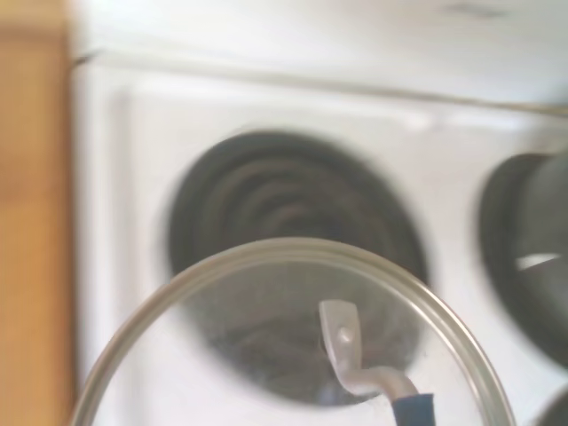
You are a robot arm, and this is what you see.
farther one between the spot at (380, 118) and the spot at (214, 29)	The spot at (380, 118).
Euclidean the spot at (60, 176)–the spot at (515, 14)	32cm.
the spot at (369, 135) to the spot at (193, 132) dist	14cm.
